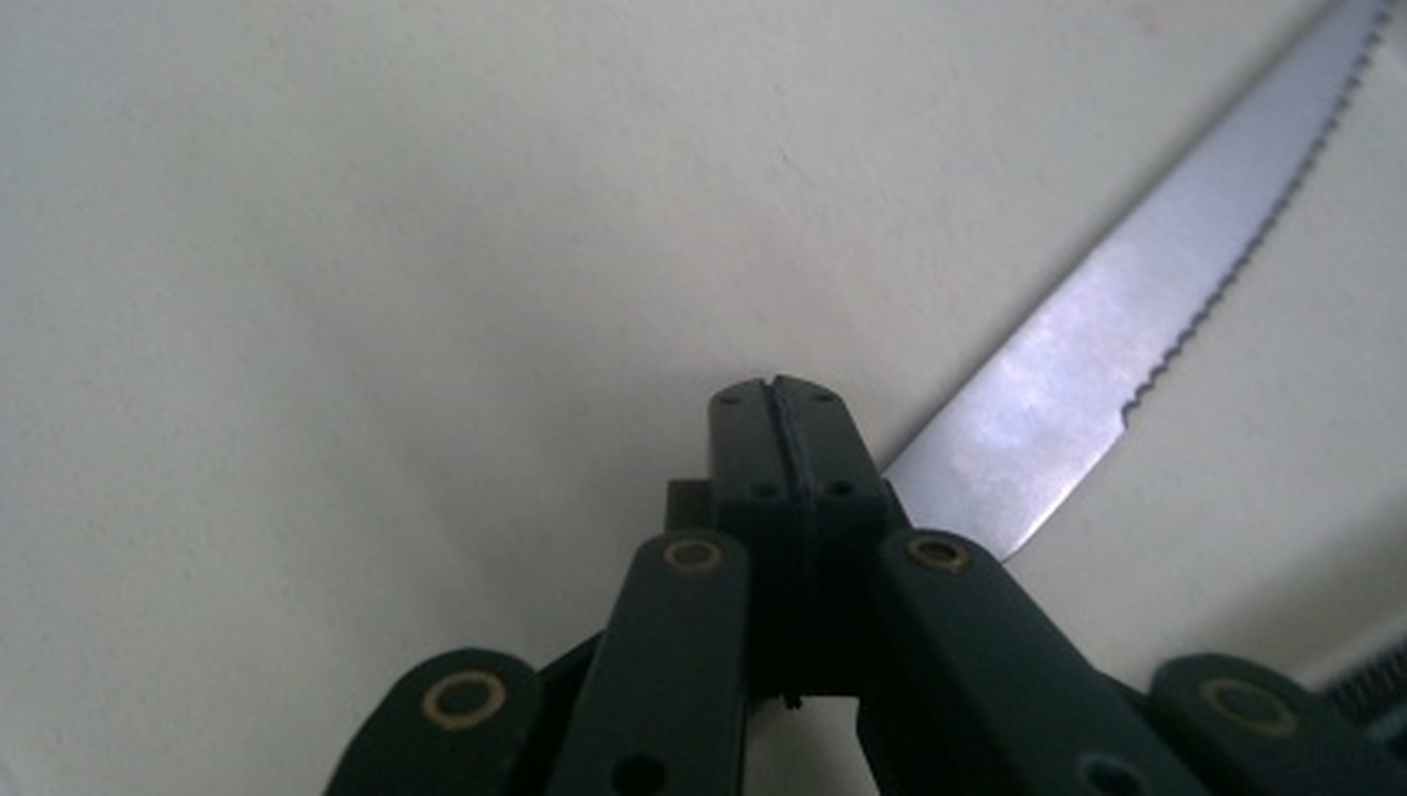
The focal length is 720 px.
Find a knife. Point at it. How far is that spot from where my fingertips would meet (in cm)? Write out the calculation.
Where the fingertips would meet: at (759, 439), depth ≈ 11.2 cm
Knife: at (1023, 432), depth ≈ 10.7 cm
Forward = object depth − fingertip depth = 10.7 − 11.2 = -0.5 cm
Right of the fingertips ≈ 3.9 cm
Down from the fingertips ≈ -0.1 cm
Straight-line distance = √(forward² + right² + down²) = √((-0.5)² + 3.9² + (-0.1)²) = 3.9 cm
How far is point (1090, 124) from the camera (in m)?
0.106
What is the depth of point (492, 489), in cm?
11.9
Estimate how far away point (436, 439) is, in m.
0.121
